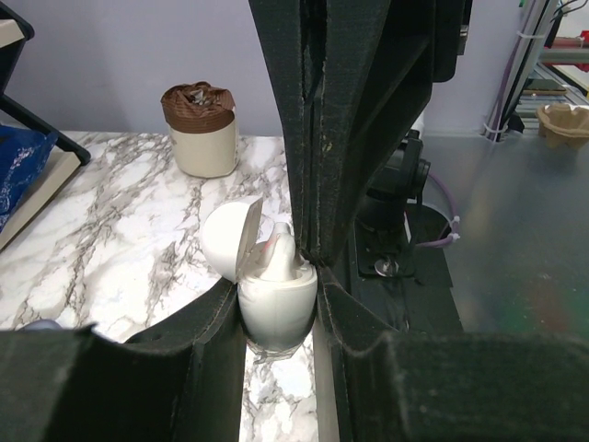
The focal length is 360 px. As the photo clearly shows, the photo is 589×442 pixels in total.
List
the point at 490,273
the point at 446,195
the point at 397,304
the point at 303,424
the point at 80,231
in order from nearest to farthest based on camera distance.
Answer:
the point at 303,424 → the point at 397,304 → the point at 490,273 → the point at 80,231 → the point at 446,195

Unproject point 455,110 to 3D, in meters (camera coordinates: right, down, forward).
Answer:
(0.309, -0.223, 0.699)

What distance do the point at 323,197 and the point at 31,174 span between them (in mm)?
563

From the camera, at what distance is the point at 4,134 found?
0.513m

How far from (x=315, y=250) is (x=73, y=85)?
2.651 ft

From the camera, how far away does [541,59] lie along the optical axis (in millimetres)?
1040

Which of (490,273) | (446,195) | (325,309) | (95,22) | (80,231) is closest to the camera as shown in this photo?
(325,309)

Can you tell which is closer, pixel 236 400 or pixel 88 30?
pixel 236 400

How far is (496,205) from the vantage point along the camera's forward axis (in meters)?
0.552

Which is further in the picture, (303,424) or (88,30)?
(88,30)

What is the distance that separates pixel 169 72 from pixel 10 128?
285mm

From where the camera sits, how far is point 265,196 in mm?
569

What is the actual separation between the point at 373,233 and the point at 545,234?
9.74 inches

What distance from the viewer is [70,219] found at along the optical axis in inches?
20.87

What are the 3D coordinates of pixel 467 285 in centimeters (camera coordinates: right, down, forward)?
(20.9, 7.4, 44.0)

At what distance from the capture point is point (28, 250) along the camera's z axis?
48.4 cm

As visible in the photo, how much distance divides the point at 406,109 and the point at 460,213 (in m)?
0.455

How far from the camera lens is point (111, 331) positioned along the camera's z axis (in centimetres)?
39.4

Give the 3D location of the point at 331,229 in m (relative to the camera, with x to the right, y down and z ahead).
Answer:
(0.010, 0.001, 0.108)

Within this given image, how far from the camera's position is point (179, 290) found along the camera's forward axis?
0.436m

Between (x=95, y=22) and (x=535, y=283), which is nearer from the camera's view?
(x=535, y=283)

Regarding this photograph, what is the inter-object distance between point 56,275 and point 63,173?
0.208 metres

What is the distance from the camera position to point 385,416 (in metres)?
0.038
